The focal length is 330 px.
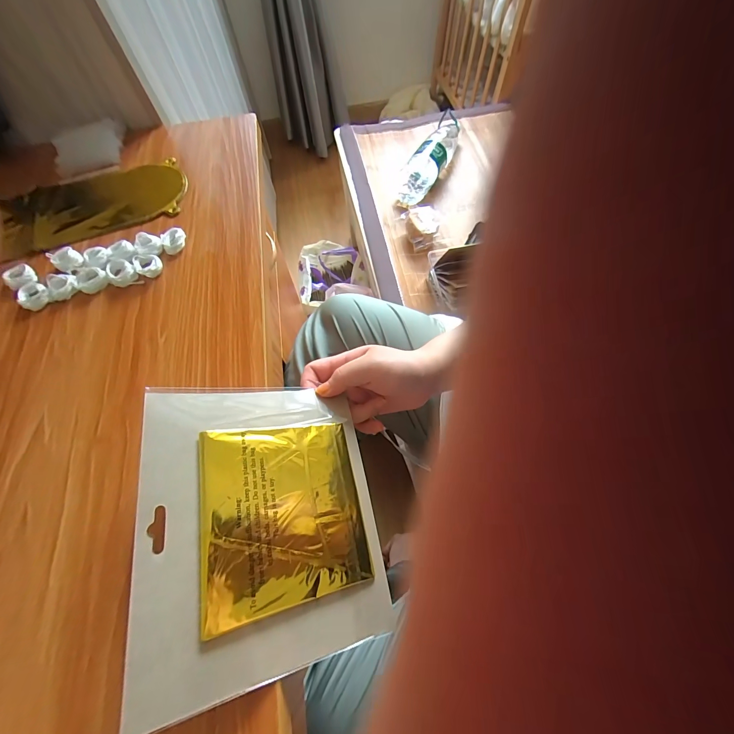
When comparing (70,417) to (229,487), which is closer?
(229,487)

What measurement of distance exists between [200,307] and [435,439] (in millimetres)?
332

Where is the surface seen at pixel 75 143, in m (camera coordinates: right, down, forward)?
(-0.395, -0.303, 0.451)

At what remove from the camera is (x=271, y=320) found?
1.706ft

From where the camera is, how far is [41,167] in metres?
0.46

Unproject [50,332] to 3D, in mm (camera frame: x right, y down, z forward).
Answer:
(-321, -35, 337)

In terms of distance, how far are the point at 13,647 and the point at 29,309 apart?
30.2cm

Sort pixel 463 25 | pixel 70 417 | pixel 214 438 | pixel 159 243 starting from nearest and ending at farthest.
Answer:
1. pixel 214 438
2. pixel 70 417
3. pixel 159 243
4. pixel 463 25

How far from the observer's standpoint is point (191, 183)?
43.0 centimetres

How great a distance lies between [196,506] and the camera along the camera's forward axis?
0.748 ft

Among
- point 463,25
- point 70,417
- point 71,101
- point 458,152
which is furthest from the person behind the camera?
point 463,25

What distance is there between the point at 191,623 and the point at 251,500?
73 millimetres

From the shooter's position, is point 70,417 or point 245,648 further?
point 70,417

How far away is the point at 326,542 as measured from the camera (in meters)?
0.24

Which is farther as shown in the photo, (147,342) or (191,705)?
(147,342)

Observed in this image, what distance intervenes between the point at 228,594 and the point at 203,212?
0.41 meters

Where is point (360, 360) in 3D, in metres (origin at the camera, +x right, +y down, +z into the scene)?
(-0.006, -0.006, 0.308)

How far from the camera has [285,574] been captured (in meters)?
0.23

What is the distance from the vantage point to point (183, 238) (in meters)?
0.38

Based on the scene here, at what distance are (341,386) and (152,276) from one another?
0.24 m

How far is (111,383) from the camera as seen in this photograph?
0.30m

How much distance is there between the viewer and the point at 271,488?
248 mm
